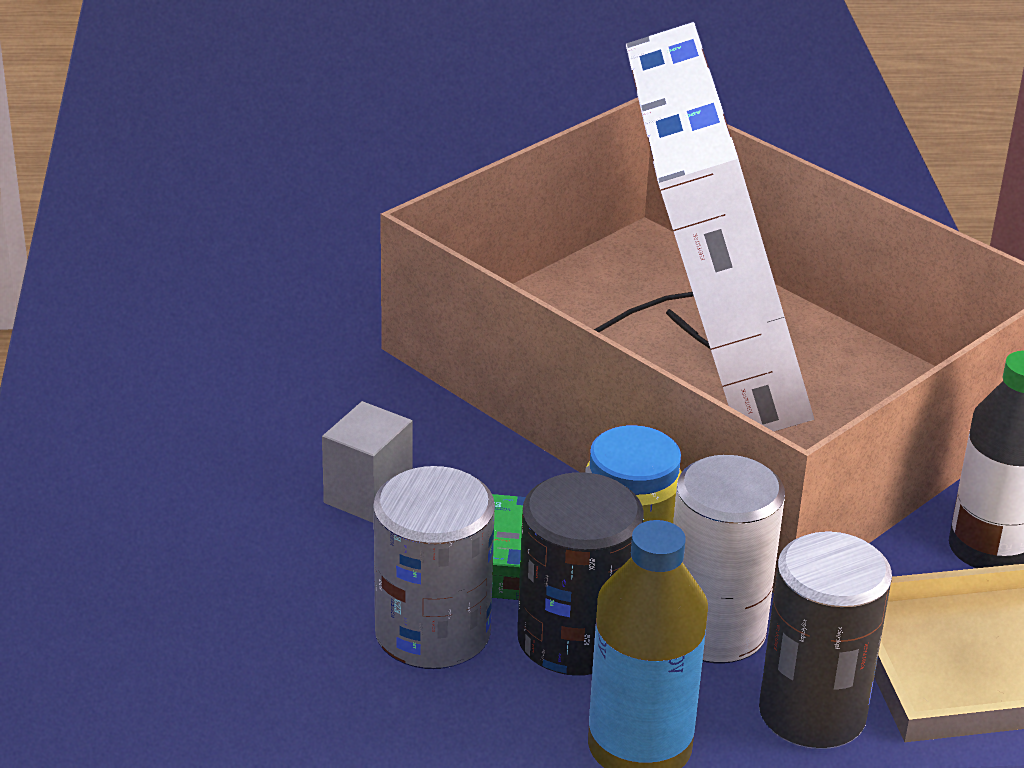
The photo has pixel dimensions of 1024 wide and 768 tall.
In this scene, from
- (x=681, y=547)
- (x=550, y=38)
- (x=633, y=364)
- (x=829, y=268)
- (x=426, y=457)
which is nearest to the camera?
(x=681, y=547)

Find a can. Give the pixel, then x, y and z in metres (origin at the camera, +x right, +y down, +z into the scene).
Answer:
[731, 548], at (0.133, 0.099, 1.246)

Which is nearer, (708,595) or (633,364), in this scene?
(708,595)

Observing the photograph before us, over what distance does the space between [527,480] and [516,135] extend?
51.1 centimetres

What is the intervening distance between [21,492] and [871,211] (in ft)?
2.171

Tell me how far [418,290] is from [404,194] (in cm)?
27.8

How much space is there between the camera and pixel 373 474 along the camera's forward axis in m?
1.385

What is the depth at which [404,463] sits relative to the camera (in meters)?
1.421

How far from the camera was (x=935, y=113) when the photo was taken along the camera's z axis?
3.259 m

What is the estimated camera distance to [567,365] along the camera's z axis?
1426mm

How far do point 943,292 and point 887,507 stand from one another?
0.720ft

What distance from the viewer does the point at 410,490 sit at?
1264 millimetres

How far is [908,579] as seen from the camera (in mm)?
1349

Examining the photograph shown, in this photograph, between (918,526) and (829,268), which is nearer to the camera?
(918,526)

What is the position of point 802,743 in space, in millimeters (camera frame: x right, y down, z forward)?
(175, 216, 1241)

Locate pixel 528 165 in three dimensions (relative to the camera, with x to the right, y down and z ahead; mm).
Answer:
(13, -171, 1609)

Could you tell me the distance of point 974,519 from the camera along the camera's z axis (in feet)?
4.503

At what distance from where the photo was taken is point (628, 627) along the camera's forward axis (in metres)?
1.160
